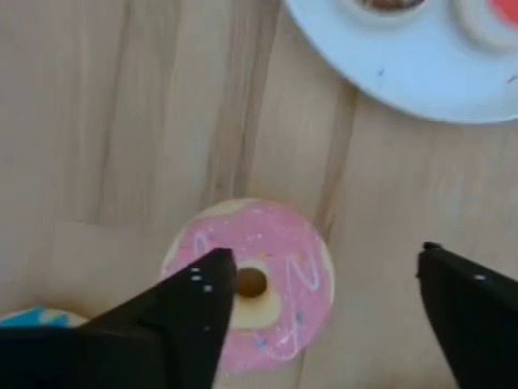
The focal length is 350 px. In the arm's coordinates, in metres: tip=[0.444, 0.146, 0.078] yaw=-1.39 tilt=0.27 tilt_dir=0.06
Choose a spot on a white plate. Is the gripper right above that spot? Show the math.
White plate: pixel (414, 63)
Going straight down, the gripper lands at: (312, 225)
Offset right in the picture ≈ 0.049 m
Offset up in the picture ≈ 0.077 m
Picture right, in the arm's axes = (cos(yaw), sin(yaw)) = (cos(-1.39), sin(-1.39)) = (0.180, -0.984)
Picture up, in the arm's axes = (-sin(yaw), cos(yaw)) = (0.984, 0.180)
Move = offset right · picture right + offset up · picture up = 0.049 · (0.180, -0.984) + 0.077 · (0.984, 0.180) = (0.085, -0.034) m
New position = tip + move = (0.444, 0.146) + (0.085, -0.034) = (0.529, 0.112) m
Distance to move = √(0.085² + (-0.034)²) = 0.092 m
Lined up (within 0.02 m)? 0.092 ≥ 0.02, so no
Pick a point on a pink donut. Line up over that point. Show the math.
Pink donut: pixel (251, 226)
Going straight down, the gripper lands at: (312, 225)
Offset right in the picture ≈ -0.027 m
Offset up in the picture ≈ 0.002 m
Picture right, in the arm's axes = (cos(yaw), sin(yaw)) = (cos(-1.39), sin(-1.39)) = (0.180, -0.984)
Picture up, in the arm's axes = (-sin(yaw), cos(yaw)) = (0.984, 0.180)
Move = offset right · picture right + offset up · picture up = -0.027 · (0.180, -0.984) + 0.002 · (0.984, 0.180) = (-0.003, 0.027) m
New position = tip + move = (0.444, 0.146) + (-0.003, 0.027) = (0.441, 0.173) m
Distance to move = √((-0.003)² + 0.027²) = 0.027 m
Lined up to begin with (within 0.02 m)? 0.027 ≥ 0.02, so no
